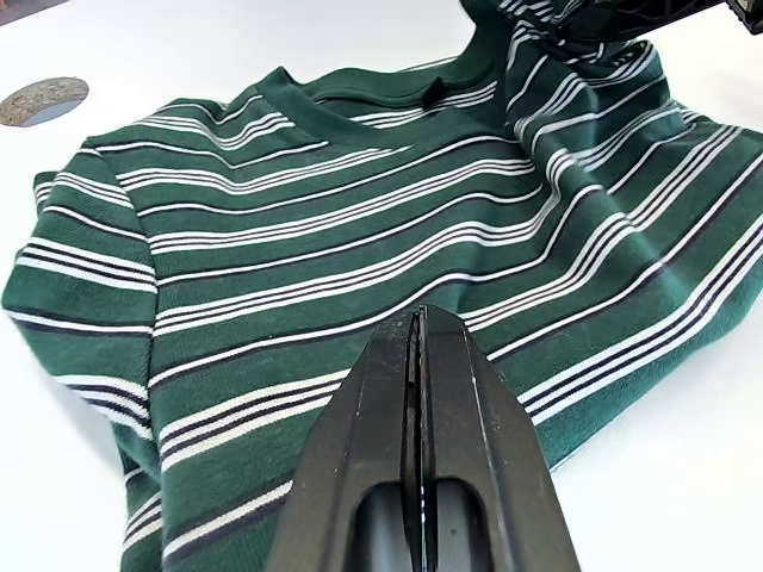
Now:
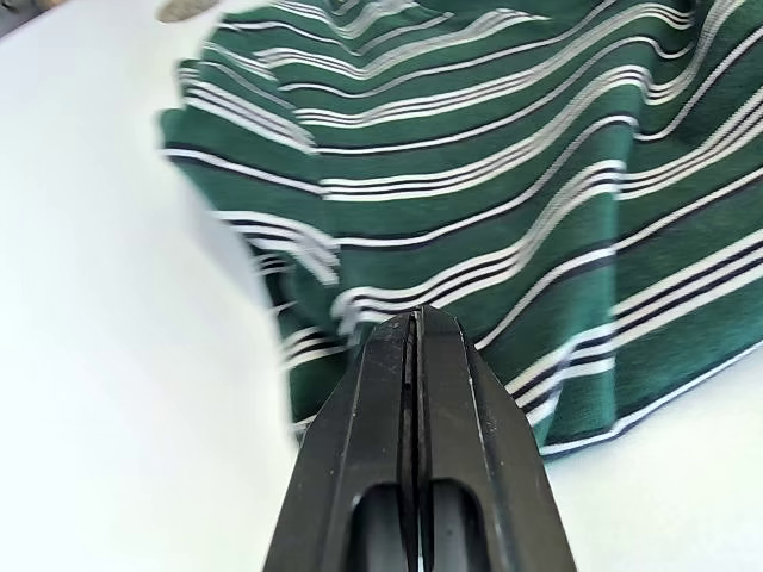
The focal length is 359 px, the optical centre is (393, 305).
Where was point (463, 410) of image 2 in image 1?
on the gripper
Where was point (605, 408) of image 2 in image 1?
out of view
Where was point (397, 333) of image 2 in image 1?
on the gripper
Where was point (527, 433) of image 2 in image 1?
on the gripper
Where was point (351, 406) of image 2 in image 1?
on the gripper
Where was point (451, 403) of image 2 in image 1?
on the gripper
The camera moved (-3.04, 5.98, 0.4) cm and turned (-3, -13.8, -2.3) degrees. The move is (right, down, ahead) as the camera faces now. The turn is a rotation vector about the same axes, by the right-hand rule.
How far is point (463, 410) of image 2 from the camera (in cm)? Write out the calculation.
Same point in image 1: it moves with the camera, so can't triangulate
Depth by eye ≈ 6.0 cm
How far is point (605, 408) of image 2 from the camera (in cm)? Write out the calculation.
Same point in image 1: out of view, so can't triangulate
Depth by eye ≈ 8.4 cm
